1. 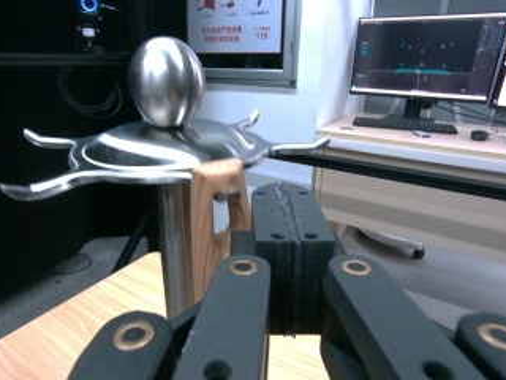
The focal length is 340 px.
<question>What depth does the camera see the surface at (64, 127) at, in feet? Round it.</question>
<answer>5 feet</answer>
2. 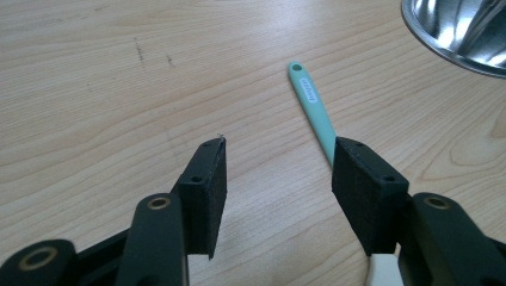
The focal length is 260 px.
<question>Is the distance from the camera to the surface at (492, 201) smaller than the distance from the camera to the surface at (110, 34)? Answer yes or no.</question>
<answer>Yes</answer>
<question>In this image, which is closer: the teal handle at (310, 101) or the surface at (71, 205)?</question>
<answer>The surface at (71, 205)</answer>
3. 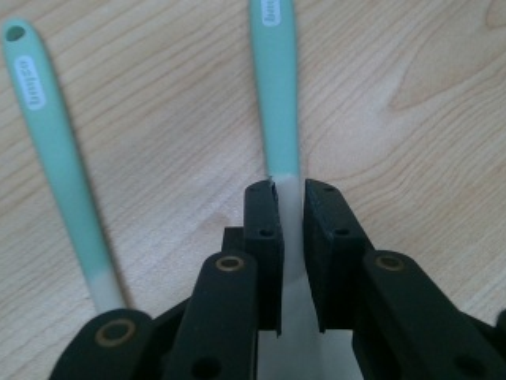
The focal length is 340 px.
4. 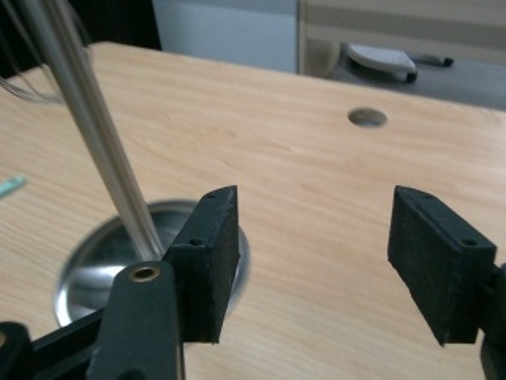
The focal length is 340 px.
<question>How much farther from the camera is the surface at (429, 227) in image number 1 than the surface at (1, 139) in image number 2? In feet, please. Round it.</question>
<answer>4 feet</answer>
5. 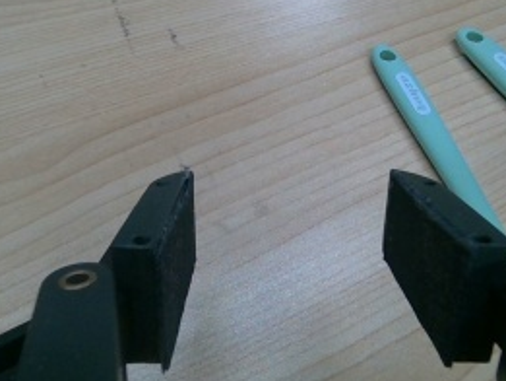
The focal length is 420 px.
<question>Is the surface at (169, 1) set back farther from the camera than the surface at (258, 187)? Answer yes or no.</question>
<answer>Yes</answer>
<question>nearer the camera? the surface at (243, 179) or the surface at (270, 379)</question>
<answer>The surface at (270, 379)</answer>
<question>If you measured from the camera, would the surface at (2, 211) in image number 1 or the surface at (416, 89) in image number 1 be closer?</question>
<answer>The surface at (2, 211) in image number 1</answer>
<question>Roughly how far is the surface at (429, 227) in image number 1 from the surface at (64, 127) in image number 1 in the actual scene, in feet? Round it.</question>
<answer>5 feet</answer>
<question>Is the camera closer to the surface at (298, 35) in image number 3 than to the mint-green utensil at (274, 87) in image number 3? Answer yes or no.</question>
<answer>No</answer>
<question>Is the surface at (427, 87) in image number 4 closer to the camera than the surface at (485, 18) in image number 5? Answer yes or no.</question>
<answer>No</answer>
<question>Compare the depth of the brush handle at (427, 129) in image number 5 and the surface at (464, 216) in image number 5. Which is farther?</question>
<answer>The brush handle at (427, 129) in image number 5</answer>
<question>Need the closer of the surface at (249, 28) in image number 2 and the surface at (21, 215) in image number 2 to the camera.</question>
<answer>The surface at (21, 215) in image number 2</answer>
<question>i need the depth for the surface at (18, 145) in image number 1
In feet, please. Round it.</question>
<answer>4 feet</answer>
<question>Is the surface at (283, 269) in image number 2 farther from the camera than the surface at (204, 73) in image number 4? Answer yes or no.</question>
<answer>No</answer>
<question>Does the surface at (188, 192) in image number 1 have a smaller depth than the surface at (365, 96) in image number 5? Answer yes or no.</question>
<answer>Yes</answer>
